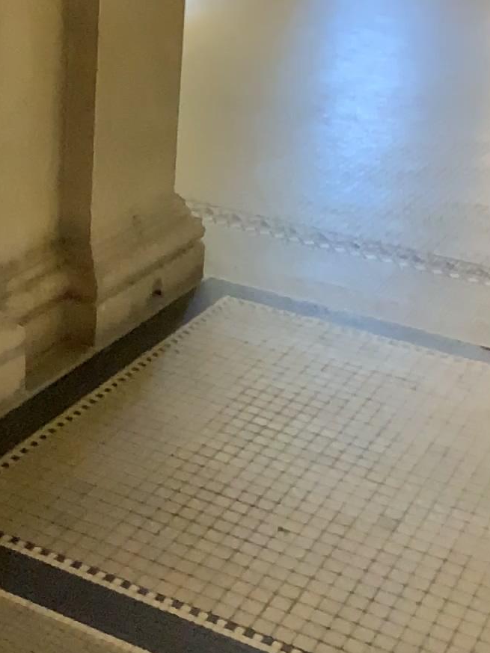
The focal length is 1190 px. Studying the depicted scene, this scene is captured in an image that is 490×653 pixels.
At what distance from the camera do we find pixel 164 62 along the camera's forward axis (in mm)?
3756

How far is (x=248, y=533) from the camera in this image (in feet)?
9.07

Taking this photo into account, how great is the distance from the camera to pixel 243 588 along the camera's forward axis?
2572 mm

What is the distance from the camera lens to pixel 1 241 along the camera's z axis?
3.22m

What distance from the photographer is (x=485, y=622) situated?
253cm

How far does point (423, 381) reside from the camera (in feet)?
11.6

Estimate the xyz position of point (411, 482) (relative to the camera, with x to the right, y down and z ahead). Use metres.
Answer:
(0.41, 0.38, 3.02)

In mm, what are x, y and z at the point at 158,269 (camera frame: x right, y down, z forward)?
(-278, -185, 3863)

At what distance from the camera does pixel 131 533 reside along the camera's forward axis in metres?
2.73

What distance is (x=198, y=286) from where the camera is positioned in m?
4.04

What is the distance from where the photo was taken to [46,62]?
3259 mm
